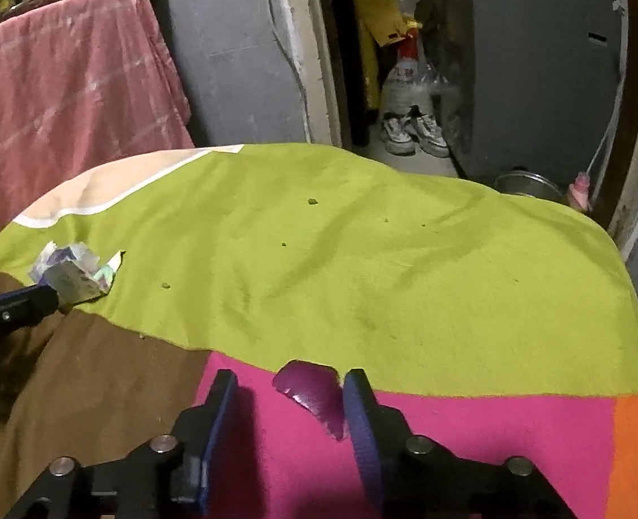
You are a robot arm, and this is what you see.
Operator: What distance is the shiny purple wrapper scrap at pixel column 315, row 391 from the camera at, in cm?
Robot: 11.5 cm
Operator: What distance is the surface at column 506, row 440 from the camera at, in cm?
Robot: 9.1 cm
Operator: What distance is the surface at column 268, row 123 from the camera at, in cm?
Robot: 62.8 cm
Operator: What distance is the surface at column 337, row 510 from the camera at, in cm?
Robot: 8.7 cm
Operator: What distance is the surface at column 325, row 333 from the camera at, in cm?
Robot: 14.0 cm
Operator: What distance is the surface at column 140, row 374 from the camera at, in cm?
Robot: 13.5 cm
